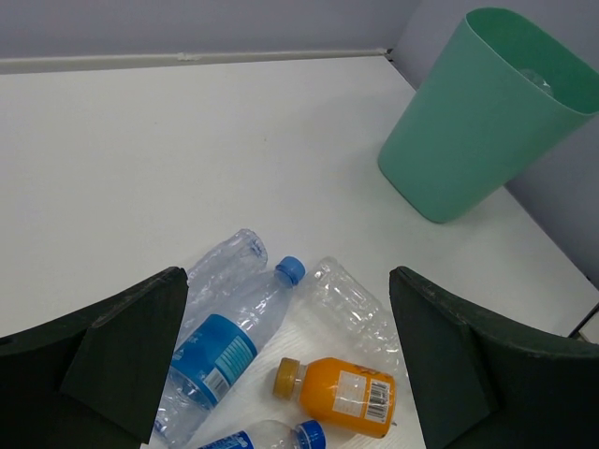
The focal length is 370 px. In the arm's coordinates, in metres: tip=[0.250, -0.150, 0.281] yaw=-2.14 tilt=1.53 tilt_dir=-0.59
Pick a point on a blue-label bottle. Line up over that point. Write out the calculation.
Blue-label bottle: pixel (220, 344)
Where the gripper would land: (214, 391)
Gap right in the image: about -0.001 m
Gap up in the image: about 0.040 m
Image right, in the arm's axes = (cos(yaw), sin(yaw)) = (cos(-2.14), sin(-2.14)) = (-0.539, -0.842)
Image up, in the arm's axes = (-sin(yaw), cos(yaw)) = (0.842, -0.539)
Move = gap right * image right + gap up * image up = -0.001 * (-0.539, -0.842) + 0.040 * (0.842, -0.539) = (0.034, -0.021) m
Target = tip + move = (0.250, -0.150) + (0.034, -0.021) = (0.284, -0.171) m
Distance to move = sqrt(0.034^2 + (-0.021)^2) = 0.040 m
Lined up to begin with (within 0.02 m)? 0.040 >= 0.02, so no
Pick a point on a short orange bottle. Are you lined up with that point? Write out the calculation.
Short orange bottle: pixel (348, 395)
Where the gripper would land: (214, 391)
Gap right in the image: about 0.124 m
Gap up in the image: about 0.002 m
Image right, in the arm's axes = (cos(yaw), sin(yaw)) = (cos(-2.14), sin(-2.14)) = (-0.539, -0.842)
Image up, in the arm's axes = (-sin(yaw), cos(yaw)) = (0.842, -0.539)
Move = gap right * image right + gap up * image up = 0.124 * (-0.539, -0.842) + 0.002 * (0.842, -0.539) = (-0.065, -0.105) m
Target = tip + move = (0.250, -0.150) + (-0.065, -0.105) = (0.185, -0.255) m
Distance to move = sqrt((-0.065)^2 + (-0.105)^2) = 0.123 m
Lined up (within 0.02 m)? 0.123 >= 0.02, so no
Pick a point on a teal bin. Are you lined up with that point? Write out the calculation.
Teal bin: pixel (465, 131)
Where the gripper would land: (214, 391)
Gap right in the image: about 0.267 m
Gap up in the image: about 0.308 m
Image right, in the arm's axes = (cos(yaw), sin(yaw)) = (cos(-2.14), sin(-2.14)) = (-0.539, -0.842)
Image up, in the arm's axes = (-sin(yaw), cos(yaw)) = (0.842, -0.539)
Move = gap right * image right + gap up * image up = 0.267 * (-0.539, -0.842) + 0.308 * (0.842, -0.539) = (0.115, -0.391) m
Target = tip + move = (0.250, -0.150) + (0.115, -0.391) = (0.365, -0.541) m
Distance to move = sqrt(0.115^2 + (-0.391)^2) = 0.408 m
Lined up (within 0.02 m)? 0.408 >= 0.02, so no
